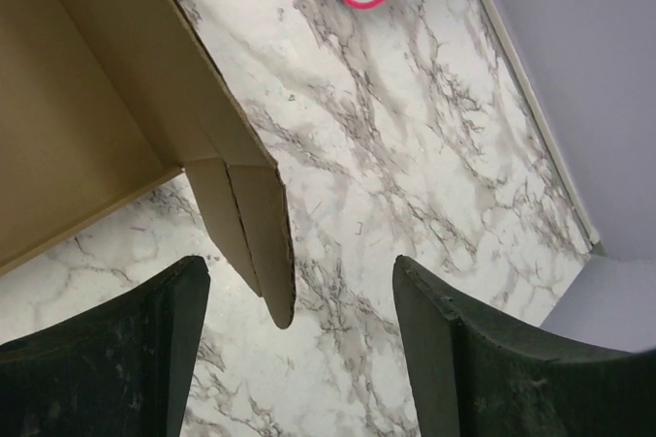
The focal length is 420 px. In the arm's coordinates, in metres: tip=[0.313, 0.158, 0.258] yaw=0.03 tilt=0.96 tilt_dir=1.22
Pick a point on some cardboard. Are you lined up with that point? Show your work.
Cardboard: at (67, 101)
Going straight down, the gripper lands at: (179, 231)
Offset right in the image ≈ -0.083 m
Offset up in the image ≈ 0.104 m
Image right, in the arm's axes = (cos(yaw), sin(yaw)) = (cos(0.03), sin(0.03)) = (1.000, 0.030)
Image up, in the arm's axes = (-sin(yaw), cos(yaw)) = (-0.030, 1.000)
Move = offset right × image right + offset up × image up = -0.083 × (1.000, 0.030) + 0.104 × (-0.030, 1.000) = (-0.086, 0.102) m
Target = tip + move = (0.313, 0.158) + (-0.086, 0.102) = (0.227, 0.260) m
Length of the move = √((-0.086)² + 0.102²) = 0.133 m
Lined up (within 0.02 m)? 0.133 ≥ 0.02, so no
